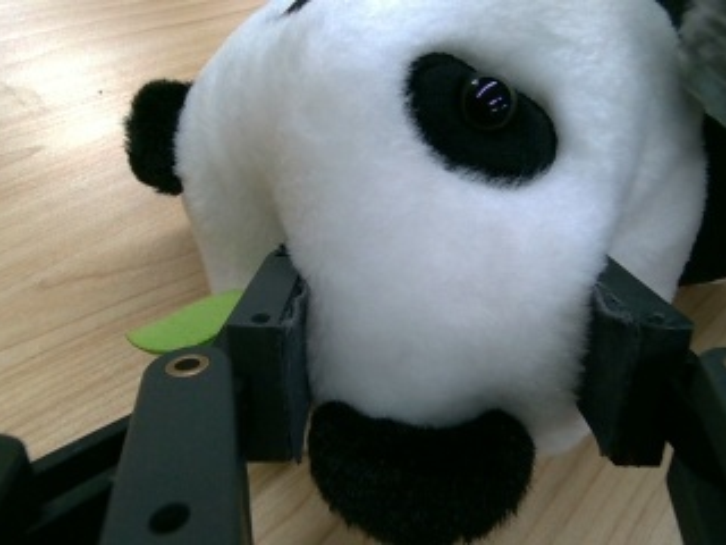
Prompt: Camera distance of the spot at pixel [212, 173]? A rough figure will do.
Response: ~121 mm

Prompt: Which of the spot at pixel [348, 175] and the spot at pixel [720, 403] is at the front, depth-wise?
Response: the spot at pixel [720, 403]

Prompt: Which is nearest the camera out of the spot at pixel [164, 216] and the spot at pixel [377, 518]?
Response: the spot at pixel [377, 518]

Prompt: How far from the spot at pixel [212, 173] is the spot at pixel [556, 373]? A rough figure will do.
Response: ~90 mm

